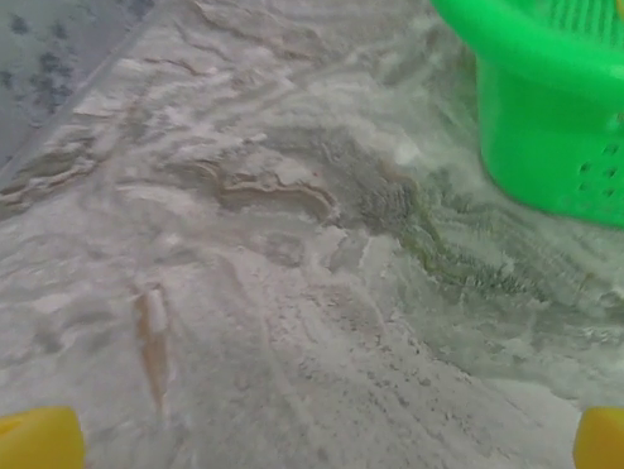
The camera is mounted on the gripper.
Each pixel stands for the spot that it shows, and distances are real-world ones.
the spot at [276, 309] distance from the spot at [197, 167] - 8.7 cm
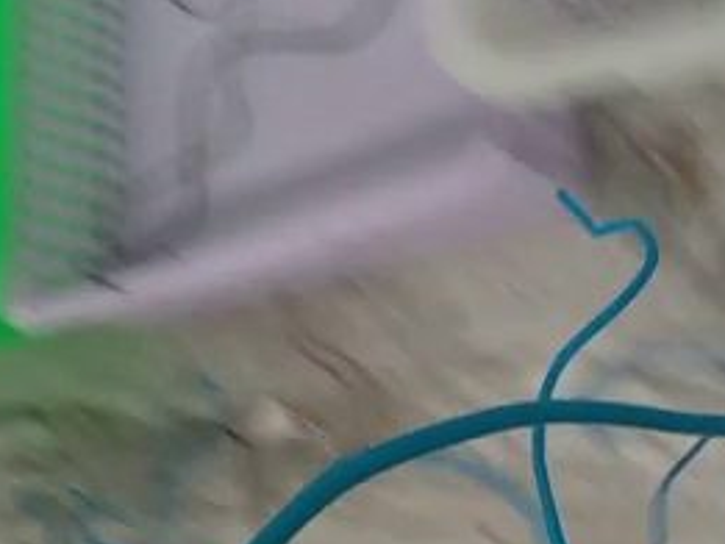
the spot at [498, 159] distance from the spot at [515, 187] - 2.7 cm
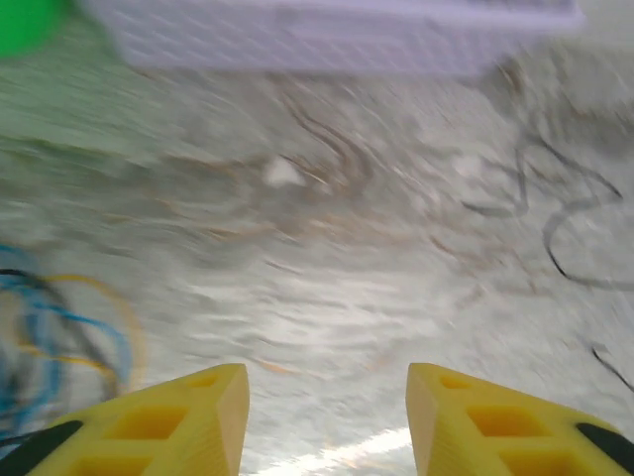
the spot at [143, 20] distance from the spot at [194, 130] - 6.4 cm
